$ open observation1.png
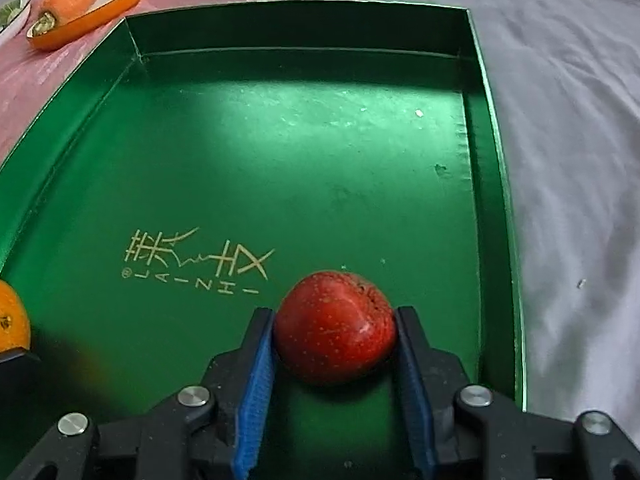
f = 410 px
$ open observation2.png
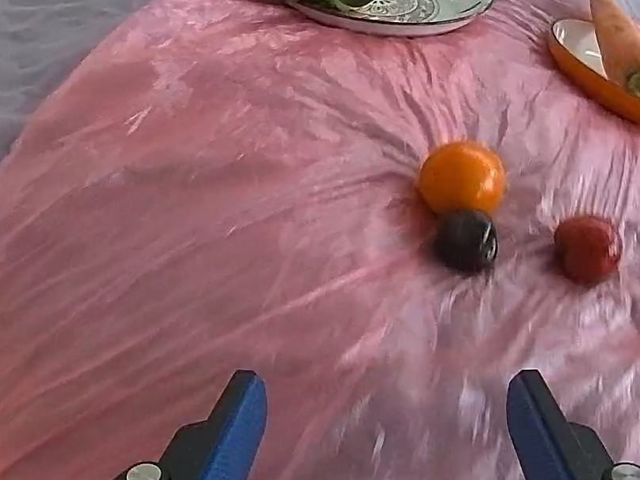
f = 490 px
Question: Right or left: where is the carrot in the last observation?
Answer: Right.

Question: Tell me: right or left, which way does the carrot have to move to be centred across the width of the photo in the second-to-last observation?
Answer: Right.

